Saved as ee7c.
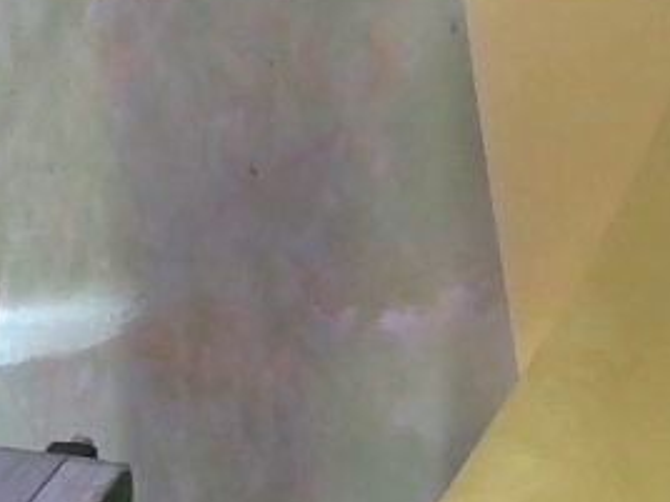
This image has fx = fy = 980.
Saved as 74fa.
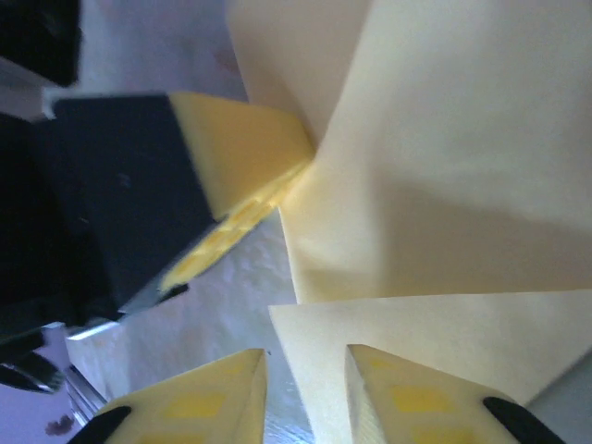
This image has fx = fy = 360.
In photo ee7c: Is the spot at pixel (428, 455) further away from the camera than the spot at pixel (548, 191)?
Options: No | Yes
Yes

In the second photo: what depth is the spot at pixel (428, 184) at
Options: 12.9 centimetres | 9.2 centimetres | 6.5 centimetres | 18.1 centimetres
9.2 centimetres

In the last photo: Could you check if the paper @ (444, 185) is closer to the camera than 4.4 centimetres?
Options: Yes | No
No

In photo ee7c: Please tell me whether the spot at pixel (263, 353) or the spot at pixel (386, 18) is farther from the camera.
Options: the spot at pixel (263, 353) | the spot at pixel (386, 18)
the spot at pixel (263, 353)

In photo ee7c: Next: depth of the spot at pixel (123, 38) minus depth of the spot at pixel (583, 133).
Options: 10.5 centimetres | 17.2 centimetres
17.2 centimetres

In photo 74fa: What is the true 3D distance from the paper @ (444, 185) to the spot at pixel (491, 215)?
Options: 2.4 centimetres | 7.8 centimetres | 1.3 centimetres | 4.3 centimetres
1.3 centimetres

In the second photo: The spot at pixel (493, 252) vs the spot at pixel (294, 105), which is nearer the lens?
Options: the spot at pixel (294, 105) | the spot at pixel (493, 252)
the spot at pixel (493, 252)

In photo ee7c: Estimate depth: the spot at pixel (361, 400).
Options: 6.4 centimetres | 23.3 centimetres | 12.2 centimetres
23.3 centimetres

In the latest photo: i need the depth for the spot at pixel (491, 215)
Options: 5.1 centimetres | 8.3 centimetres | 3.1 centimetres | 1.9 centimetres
8.3 centimetres

